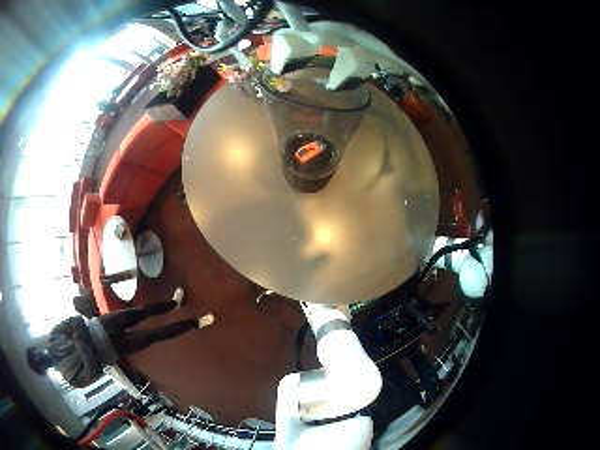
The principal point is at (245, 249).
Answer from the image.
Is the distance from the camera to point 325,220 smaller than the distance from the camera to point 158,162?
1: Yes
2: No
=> 1
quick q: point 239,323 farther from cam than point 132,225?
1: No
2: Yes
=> 1
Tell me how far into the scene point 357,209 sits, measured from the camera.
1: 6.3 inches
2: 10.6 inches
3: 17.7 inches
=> 2
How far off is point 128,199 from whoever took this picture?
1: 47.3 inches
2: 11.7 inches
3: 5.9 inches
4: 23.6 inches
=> 1
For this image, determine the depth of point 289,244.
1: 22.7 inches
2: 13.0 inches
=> 2
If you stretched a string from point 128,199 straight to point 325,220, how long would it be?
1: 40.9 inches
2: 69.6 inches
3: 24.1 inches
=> 2
